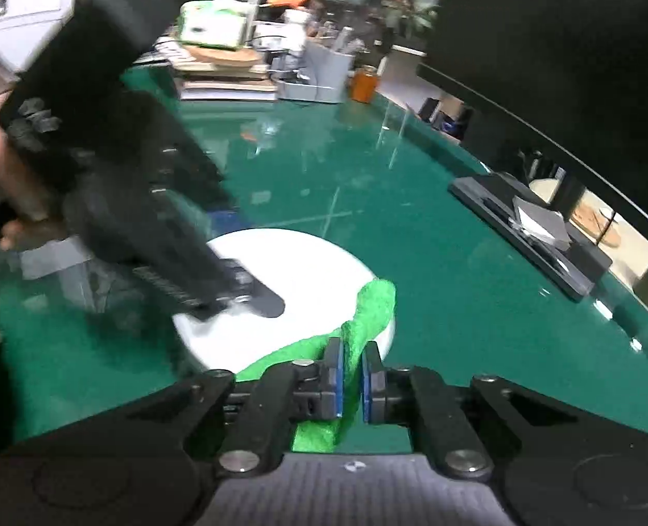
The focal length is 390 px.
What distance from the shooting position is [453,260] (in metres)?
0.355

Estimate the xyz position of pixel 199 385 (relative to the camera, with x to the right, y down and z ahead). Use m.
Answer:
(-0.029, 0.028, 0.083)

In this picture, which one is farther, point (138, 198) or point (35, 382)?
point (35, 382)

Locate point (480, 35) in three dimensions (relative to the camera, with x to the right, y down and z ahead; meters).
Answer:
(0.198, -0.296, 0.406)

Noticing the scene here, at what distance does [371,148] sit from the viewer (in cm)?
50.4

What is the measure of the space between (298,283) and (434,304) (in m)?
0.131

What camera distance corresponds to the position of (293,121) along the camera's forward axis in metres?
0.509

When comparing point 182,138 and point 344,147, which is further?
point 344,147

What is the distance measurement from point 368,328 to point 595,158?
1.181 ft

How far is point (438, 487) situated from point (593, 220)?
2.787 feet

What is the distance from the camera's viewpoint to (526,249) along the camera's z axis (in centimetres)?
39.2

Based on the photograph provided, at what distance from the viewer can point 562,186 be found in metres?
0.441

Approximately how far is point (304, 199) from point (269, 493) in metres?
0.331

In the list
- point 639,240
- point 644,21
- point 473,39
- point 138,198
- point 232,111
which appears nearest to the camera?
point 138,198

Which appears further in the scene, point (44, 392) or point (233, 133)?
point (233, 133)

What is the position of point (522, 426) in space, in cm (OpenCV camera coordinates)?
(3.7, 3.1, 6.1)

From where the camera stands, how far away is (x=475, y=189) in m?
0.464

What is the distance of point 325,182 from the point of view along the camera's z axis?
39.9 cm

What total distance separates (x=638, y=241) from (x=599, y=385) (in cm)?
70.1

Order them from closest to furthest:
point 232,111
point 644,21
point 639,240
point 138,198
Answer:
point 138,198 → point 644,21 → point 232,111 → point 639,240

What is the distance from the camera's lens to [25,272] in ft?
0.702

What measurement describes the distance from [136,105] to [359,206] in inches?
9.88

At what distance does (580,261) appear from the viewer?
1.303 ft
